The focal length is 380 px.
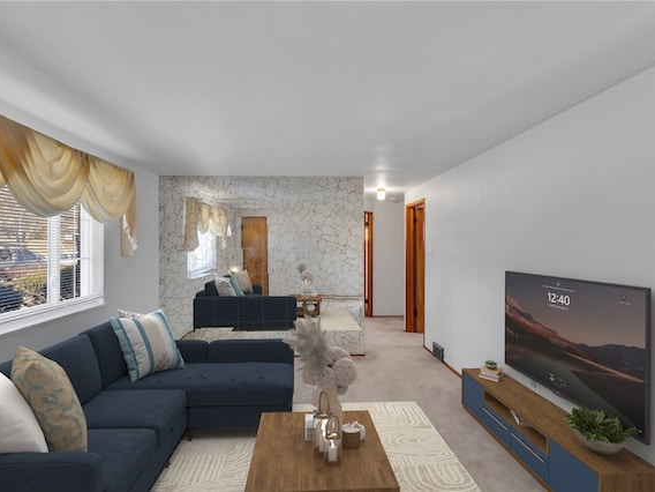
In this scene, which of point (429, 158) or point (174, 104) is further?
point (429, 158)

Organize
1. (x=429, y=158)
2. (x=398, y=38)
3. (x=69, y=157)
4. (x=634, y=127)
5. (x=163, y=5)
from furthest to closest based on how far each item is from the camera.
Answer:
(x=429, y=158)
(x=69, y=157)
(x=634, y=127)
(x=398, y=38)
(x=163, y=5)

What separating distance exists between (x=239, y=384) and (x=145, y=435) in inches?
34.9

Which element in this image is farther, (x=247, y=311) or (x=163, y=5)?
(x=247, y=311)

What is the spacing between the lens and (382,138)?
3484 mm

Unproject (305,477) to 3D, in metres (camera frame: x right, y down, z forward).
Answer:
(-0.11, 1.13, 1.85)

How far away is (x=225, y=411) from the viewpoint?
9.69 feet

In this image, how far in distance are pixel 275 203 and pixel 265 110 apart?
272 centimetres

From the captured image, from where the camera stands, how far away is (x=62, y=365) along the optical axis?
7.85 feet

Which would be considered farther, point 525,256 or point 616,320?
point 525,256

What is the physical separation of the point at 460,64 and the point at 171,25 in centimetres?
148

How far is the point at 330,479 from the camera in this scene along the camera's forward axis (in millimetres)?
1836

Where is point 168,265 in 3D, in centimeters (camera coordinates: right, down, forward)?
(-228, 27, 539)

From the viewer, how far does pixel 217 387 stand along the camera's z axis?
2928mm

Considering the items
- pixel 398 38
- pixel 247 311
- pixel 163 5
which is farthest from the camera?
pixel 247 311

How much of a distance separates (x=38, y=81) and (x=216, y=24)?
4.58 feet

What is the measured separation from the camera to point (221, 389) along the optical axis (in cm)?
292

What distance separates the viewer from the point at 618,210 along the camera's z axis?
2.39 m

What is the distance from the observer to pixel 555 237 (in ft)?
9.75

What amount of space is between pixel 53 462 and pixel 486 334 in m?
3.70

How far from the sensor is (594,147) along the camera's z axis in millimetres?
2596

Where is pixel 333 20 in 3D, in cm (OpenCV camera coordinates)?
(3, -98, 167)

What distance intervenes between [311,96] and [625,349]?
7.89 ft
